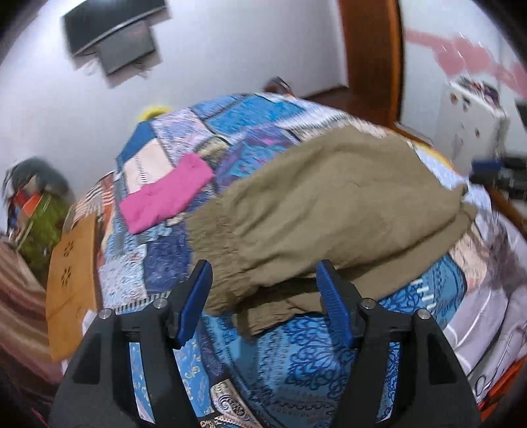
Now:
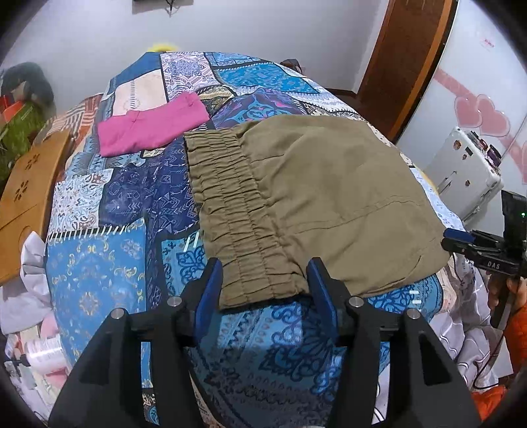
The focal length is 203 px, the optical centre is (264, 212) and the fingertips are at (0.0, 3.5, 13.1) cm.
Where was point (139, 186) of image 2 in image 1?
[171, 254]
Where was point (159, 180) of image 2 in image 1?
[186, 247]
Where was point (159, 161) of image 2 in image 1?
[182, 229]
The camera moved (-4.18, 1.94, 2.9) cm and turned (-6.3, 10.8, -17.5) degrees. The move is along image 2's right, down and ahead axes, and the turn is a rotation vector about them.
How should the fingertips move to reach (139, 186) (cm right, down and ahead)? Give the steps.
Match in image 1: (171, 254)
Lens distortion: too large to triangulate
Depth by eye ≈ 26.2 cm
Right of the camera ≈ -19.0 cm
Down from the camera ≈ -3.9 cm
Offset = (right, down, depth) - fingertips = (-19.0, -3.9, 26.2) - (0.0, 3.5, 13.1) = (-19.0, -7.4, 13.1) cm
If I closed now, would that point be between the fingertips? no
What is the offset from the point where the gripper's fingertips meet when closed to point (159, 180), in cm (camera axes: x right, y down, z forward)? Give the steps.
Match in image 1: (186, 247)
Lens distortion: too large to triangulate
Depth by eye ≈ 22.8 cm
Right of the camera ≈ -13.3 cm
Down from the camera ≈ -4.0 cm
Offset = (right, down, depth) - fingertips = (-13.3, -4.0, 22.8) - (0.0, 3.5, 13.1) = (-13.3, -7.5, 9.7) cm
If I closed now, would that point be between the fingertips? no
